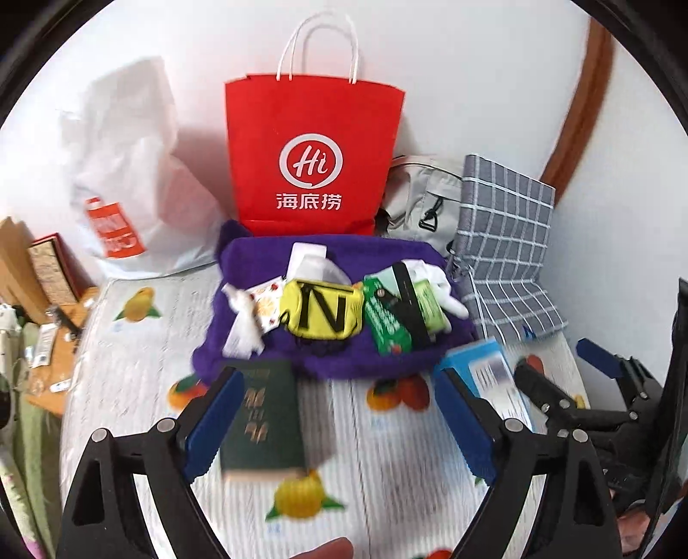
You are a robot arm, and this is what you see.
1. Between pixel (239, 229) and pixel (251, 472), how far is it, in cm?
34.4 cm
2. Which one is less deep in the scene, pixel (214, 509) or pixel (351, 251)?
Pixel (214, 509)
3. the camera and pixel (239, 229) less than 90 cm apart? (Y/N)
Y
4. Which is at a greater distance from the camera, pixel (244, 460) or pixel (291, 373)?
Pixel (291, 373)
